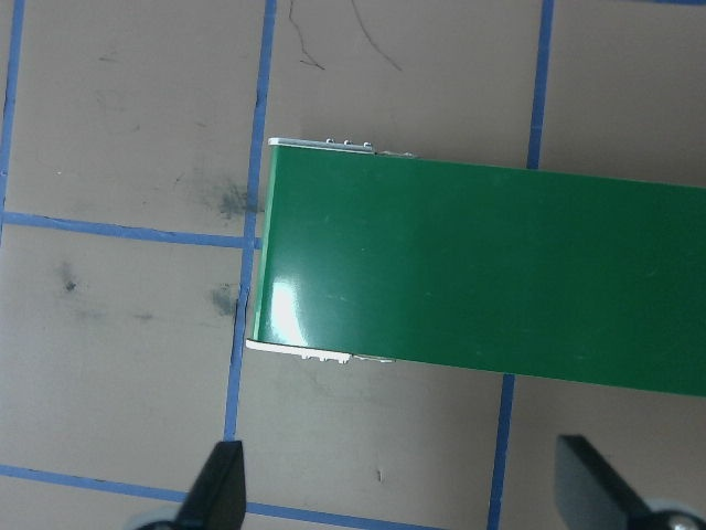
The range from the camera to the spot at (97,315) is forty-seven centimetres.
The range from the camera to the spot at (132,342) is forty-seven centimetres.
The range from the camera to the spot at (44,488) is forty-eight centimetres.
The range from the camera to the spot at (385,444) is forty-five centimetres.
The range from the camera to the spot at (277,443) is forty-six centimetres.
